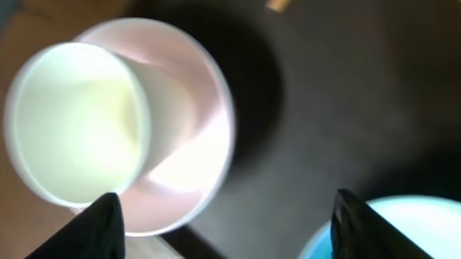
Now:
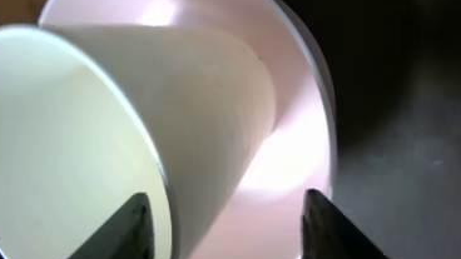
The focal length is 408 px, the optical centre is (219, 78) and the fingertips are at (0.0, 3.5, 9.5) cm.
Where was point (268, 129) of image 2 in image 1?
[186, 137]
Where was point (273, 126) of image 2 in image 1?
[190, 136]
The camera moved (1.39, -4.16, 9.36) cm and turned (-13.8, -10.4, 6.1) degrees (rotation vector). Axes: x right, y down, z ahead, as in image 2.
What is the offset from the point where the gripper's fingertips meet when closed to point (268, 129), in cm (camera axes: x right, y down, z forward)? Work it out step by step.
Same point in image 1: (186, 137)
Lens distortion: small
Corrected for the turn = (186, 137) rotated by (13.8, 10.4, -6.1) degrees = (262, 37)
Shift in y = 37 − 129 = -92 px
Pixels from centre = 37 − 78 = -41 px
Depth = (focal length × move down − pixels from centre × move ahead) ÷ shift = (408 × (-4.16) − (-41) × 9.36) ÷ (-92) = (-1697.28 − (-383.76)) ÷ (-92) = -1313.52 ÷ (-92) = 14.3 cm
Right of the camera = (x − centre x) × depth ÷ focal length = (268 − 219) × 14.3 ÷ 408 = 1.7 cm
Down from the camera = (y − centre y) × depth ÷ focal length = (129 − 78) × 14.3 ÷ 408 = 1.8 cm
From the fingertips = (right, down, depth) − fingertips = (1.7, 1.8, 14.3) − (0.0, 3.5, 9.5) = (1.7, -1.7, 4.8) cm
Between the fingers? no
